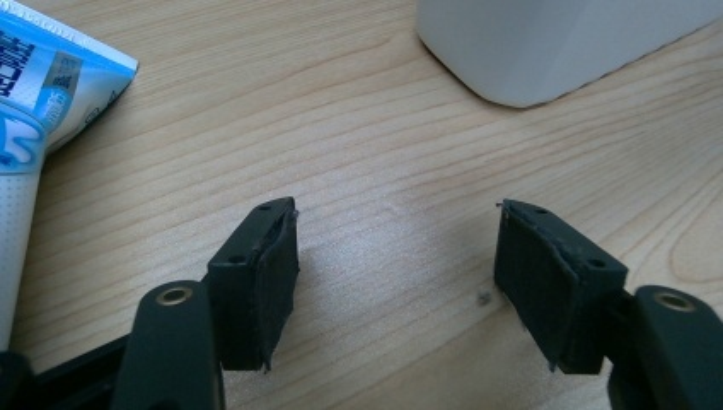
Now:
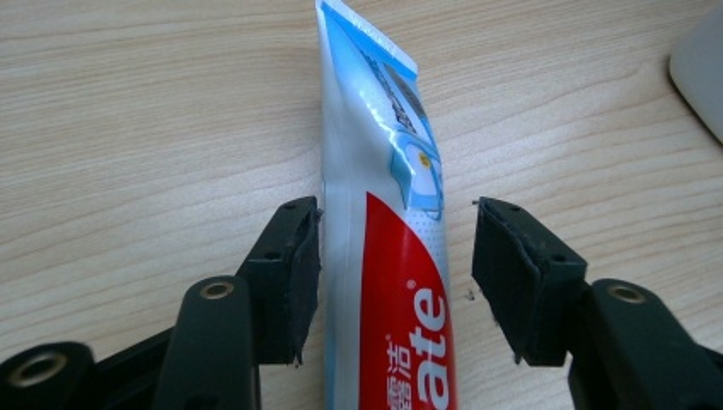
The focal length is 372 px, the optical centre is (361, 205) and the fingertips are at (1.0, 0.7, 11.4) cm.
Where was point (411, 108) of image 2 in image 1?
[41, 79]
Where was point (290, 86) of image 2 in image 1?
out of view
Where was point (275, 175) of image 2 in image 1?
out of view
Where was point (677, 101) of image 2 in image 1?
[431, 62]
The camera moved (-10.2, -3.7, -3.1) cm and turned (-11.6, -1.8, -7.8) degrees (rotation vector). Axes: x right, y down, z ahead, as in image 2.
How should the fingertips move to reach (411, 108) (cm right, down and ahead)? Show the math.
Same point in image 1: (41, 79)
Lens distortion: small
Corrected for the turn = (41, 79) rotated by (11.6, 1.8, 7.8) degrees = (55, -55)
Shift in x = 55 - 411 = -356 px
Pixels from centre = 55 - 361 = -306 px
Depth = (focal length * move right - pixels from centre * move ahead) / shift = (372 * (-10.2) - (-306) * (-3.1)) / (-356) = (-3794.4 - 948.6) / (-356) = -4743 / (-356) = 13.3 cm
Right of the camera = (x - centre x) * depth / focal length = (411 - 361) * 13.3 / 372 = 1.8 cm
Down from the camera = (y - centre y) * depth / focal length = (108 - 205) * 13.3 / 372 = -3.5 cm
From the fingertips = (right, down, depth) - fingertips = (1.8, -3.5, 13.3) - (1.0, 0.7, 11.4) = (0.8, -4.2, 1.9) cm
If I closed now, would that point be between the fingertips? no
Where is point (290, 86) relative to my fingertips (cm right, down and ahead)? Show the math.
Same point in image 1: out of view, so can't triangulate
Estimated depth ~ 16.5 cm
Right of the camera = (x - centre x) * depth / focal length = (290 - 361) * 16.5 / 372 = -3.1 cm
Down from the camera = (y - centre y) * depth / focal length = (86 - 205) * 16.5 / 372 = -5.3 cm
From the fingertips = (right, down, depth) - fingertips = (-3.1, -5.3, 16.5) - (1.0, 0.7, 11.4) = (-4.1, -6.0, 5.1) cm
If I closed now, would that point be between the fingertips? no
